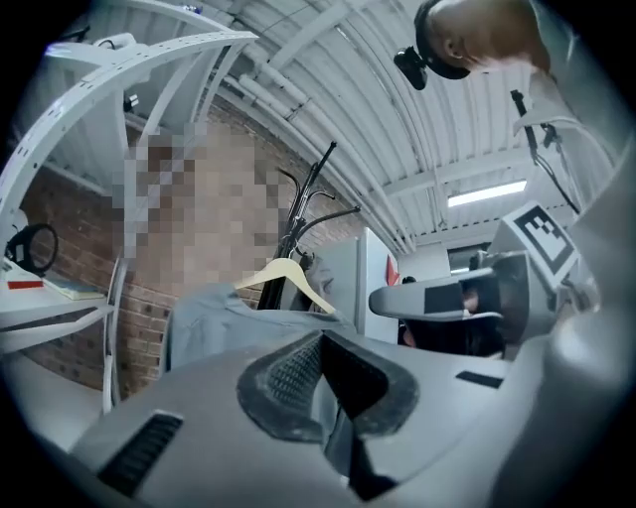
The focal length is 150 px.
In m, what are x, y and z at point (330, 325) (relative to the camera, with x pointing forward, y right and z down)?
(0.364, 0.025, 0.180)

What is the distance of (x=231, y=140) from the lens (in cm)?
80.2

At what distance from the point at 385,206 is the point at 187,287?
2177 millimetres

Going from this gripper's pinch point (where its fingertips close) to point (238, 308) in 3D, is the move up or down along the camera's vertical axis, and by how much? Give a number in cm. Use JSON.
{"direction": "down", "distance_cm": 6.2}

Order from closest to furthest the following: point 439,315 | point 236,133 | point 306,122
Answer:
point 439,315 < point 236,133 < point 306,122

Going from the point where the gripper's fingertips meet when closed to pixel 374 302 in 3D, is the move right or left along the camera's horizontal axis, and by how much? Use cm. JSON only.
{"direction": "right", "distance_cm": 3.8}

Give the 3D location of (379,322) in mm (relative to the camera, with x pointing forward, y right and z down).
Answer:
(591, 251, 289)

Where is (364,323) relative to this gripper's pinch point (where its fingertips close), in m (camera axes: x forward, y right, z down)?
(0.392, 0.149, 0.192)

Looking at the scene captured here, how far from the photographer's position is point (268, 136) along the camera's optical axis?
105.9 cm

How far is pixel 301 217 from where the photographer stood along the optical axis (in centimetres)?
48.4

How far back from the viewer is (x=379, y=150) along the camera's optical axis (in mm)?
1469

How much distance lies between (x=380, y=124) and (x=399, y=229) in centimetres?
159.8

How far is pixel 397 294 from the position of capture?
11.1cm

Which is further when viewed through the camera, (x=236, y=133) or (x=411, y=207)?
(x=411, y=207)

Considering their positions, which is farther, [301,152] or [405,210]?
[405,210]

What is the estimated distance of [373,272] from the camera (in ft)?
1.98

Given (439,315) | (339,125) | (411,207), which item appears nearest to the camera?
(439,315)

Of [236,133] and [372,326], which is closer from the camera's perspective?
[372,326]

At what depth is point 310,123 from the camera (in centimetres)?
103.2

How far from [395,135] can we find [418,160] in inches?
18.56

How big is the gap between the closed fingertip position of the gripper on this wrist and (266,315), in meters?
0.26

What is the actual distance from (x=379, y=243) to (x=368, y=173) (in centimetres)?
108.5

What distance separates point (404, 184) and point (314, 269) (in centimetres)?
196.5

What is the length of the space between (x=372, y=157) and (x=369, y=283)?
170.8cm

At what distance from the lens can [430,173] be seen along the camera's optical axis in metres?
1.51

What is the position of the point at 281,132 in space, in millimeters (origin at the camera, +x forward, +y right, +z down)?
(1128, -358, -1144)

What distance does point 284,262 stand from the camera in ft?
1.20
